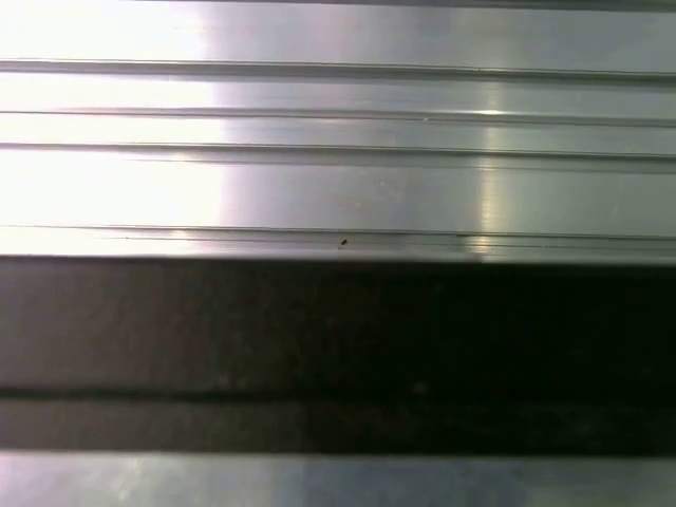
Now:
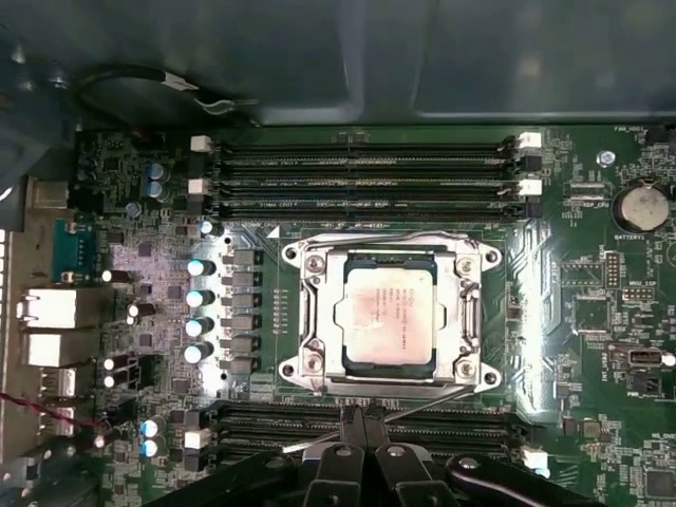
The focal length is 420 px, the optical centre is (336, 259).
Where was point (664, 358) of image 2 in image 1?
out of view
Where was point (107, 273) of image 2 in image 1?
out of view
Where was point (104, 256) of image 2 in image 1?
out of view
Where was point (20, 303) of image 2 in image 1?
out of view
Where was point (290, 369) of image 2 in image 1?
out of view
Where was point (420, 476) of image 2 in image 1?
on the gripper
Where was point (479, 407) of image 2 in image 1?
out of view
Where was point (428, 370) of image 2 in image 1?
out of view
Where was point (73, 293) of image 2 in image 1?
out of view
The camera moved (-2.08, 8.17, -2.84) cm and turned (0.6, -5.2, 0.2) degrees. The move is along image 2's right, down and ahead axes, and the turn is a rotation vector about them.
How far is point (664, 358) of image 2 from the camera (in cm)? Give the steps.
In image 1: out of view, so can't triangulate
Depth by eye ≈ 17.6 cm
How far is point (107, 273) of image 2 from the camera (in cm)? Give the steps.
In image 1: out of view, so can't triangulate
Depth by eye ≈ 20.0 cm
